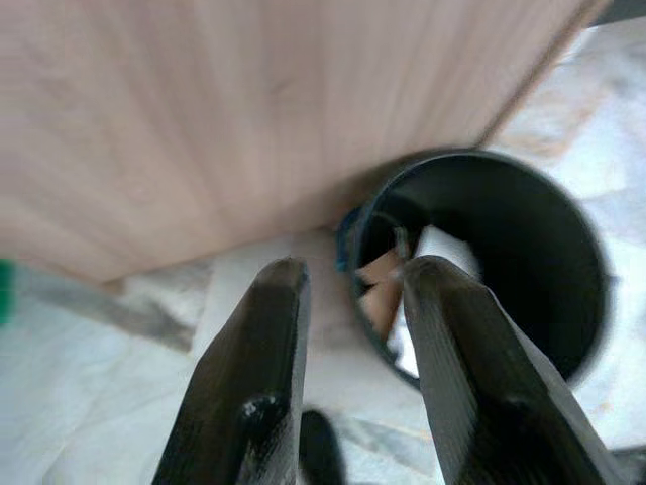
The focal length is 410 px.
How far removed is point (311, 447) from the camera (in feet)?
1.969

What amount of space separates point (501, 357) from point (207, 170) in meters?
0.392

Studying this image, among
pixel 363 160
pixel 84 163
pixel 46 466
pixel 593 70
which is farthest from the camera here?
pixel 593 70

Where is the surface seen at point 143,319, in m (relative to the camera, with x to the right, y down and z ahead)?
(-0.306, 0.133, 0.680)

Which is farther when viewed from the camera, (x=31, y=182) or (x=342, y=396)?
(x=342, y=396)

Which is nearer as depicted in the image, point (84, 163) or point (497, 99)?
point (84, 163)

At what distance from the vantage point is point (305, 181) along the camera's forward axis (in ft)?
1.648

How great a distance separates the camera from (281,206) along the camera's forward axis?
554 mm

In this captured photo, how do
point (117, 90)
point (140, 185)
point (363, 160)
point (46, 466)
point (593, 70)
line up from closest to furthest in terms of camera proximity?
point (117, 90)
point (140, 185)
point (363, 160)
point (46, 466)
point (593, 70)

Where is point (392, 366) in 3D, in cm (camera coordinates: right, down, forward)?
(6.8, 13.4, 43.5)

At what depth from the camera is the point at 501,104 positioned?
45.9cm

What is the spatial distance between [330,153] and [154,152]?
0.600 feet

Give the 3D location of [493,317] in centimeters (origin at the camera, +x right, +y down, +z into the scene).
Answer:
(2.8, 1.3, 6.8)

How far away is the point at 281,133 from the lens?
1.286 feet

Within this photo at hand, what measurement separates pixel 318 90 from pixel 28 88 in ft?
0.666

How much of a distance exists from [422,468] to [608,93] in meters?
0.853

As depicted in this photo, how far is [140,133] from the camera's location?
12.93 inches

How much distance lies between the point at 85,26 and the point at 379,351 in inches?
14.43

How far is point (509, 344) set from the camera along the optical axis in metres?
0.064

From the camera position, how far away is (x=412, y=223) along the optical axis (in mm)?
643

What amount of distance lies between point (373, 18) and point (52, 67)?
20.7cm

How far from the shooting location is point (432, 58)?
0.353 meters

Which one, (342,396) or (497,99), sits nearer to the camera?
(497,99)
